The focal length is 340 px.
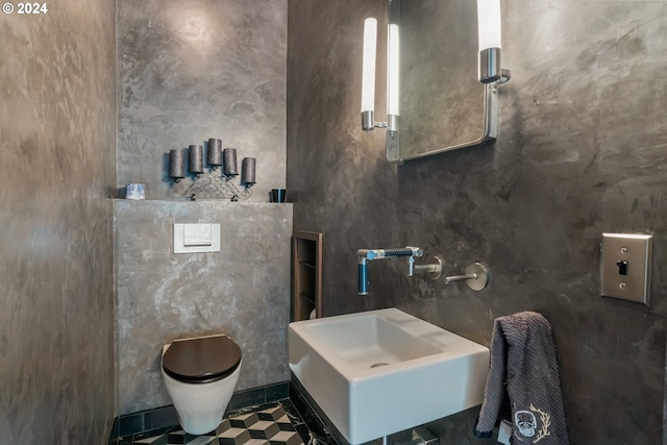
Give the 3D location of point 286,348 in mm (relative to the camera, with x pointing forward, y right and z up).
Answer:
(2494, -349, -928)

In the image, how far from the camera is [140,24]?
90.7 inches

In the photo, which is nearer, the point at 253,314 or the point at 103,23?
the point at 103,23

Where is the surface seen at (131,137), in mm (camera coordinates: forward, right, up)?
(2307, -1373, 582)

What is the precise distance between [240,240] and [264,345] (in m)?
0.78

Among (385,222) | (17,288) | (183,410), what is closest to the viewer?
(17,288)

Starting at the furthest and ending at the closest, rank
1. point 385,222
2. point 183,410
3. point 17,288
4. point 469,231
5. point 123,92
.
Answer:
point 123,92, point 183,410, point 385,222, point 469,231, point 17,288

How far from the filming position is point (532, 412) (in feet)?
2.56

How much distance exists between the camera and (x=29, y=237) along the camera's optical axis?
2.95 ft

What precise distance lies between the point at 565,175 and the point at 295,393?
7.24 ft

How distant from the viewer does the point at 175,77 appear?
7.93ft

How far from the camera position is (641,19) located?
667 mm

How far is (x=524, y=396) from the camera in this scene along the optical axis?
792 millimetres

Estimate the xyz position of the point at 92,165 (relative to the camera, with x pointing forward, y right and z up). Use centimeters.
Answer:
(155, -111, 26)

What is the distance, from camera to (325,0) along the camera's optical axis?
6.58ft

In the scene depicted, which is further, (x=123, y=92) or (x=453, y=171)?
(x=123, y=92)

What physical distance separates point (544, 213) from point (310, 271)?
184 centimetres

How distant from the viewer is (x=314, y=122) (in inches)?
85.8

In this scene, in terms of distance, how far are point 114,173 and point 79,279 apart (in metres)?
1.09

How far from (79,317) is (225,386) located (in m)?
0.79

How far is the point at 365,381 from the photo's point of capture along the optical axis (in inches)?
30.7

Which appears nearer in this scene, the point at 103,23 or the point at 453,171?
the point at 453,171

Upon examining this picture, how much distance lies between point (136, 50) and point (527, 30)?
95.3 inches
